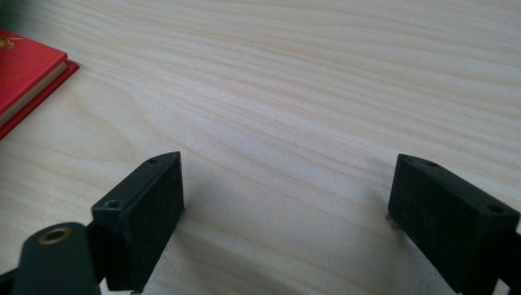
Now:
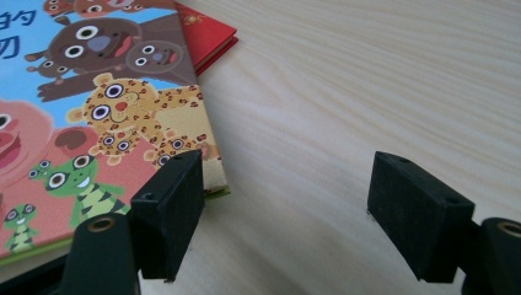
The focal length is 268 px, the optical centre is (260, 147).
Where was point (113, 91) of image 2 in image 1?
out of view
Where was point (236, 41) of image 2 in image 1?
[76, 67]
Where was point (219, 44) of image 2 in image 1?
[37, 78]
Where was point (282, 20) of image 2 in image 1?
[143, 30]
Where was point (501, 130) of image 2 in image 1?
[424, 144]
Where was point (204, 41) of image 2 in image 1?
[13, 76]
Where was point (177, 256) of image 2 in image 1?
on the gripper
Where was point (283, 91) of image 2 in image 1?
[138, 134]
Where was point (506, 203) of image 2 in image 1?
hidden
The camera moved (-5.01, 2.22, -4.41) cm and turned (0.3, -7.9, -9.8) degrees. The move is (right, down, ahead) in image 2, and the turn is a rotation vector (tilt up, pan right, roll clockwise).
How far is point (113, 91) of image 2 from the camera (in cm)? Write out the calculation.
In image 1: out of view, so can't triangulate
Depth by eye: about 13.9 cm
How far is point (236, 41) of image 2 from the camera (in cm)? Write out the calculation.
In image 1: (76, 67)
Lens distortion: small
Corrected for the turn = (76, 67) rotated by (-0.3, 7.9, 9.8) degrees = (140, 50)
Disparity in x = 140 - 236 = -96 px
Pixels from centre = 140 - 260 = -120 px
Depth = (focal length * move right - pixels from centre * move ahead) / disparity = (268 * (-5.01) - (-120) * (-4.41)) / (-96) = (-1342.68 - 529.2) / (-96) = -1871.88 / (-96) = 19.5 cm
